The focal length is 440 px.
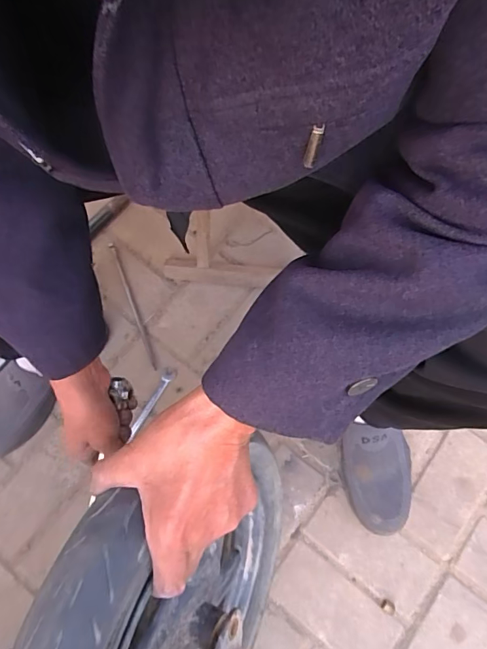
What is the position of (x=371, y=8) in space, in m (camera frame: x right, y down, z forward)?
(0.045, -0.111, 0.153)

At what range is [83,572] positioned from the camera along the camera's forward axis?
10.67 inches

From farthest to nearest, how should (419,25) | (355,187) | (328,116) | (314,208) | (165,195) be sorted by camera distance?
(314,208) > (355,187) > (165,195) > (328,116) > (419,25)

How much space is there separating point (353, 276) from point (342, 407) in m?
0.090

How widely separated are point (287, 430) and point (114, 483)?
12.8 centimetres

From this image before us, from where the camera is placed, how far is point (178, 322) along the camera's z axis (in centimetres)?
79.3

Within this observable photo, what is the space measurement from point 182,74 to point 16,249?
0.790ft

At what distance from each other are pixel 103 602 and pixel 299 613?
1.588 ft

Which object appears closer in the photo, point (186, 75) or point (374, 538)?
point (186, 75)

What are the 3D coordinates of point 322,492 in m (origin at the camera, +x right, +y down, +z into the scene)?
(0.126, 0.269, 0.695)

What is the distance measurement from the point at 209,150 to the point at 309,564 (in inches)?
25.44

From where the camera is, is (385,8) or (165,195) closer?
(385,8)

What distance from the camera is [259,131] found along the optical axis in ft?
0.668

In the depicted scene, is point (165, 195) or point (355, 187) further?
point (355, 187)

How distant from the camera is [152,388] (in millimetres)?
748

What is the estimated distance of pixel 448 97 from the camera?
203 mm

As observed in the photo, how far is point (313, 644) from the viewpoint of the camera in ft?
2.062

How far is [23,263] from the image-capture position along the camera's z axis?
36.8cm

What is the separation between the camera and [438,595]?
0.647 metres

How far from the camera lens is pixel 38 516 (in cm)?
68.8

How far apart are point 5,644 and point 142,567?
546mm

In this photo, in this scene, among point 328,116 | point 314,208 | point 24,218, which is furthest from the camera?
point 314,208

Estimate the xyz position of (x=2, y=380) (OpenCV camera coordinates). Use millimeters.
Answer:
(-374, 87, 677)
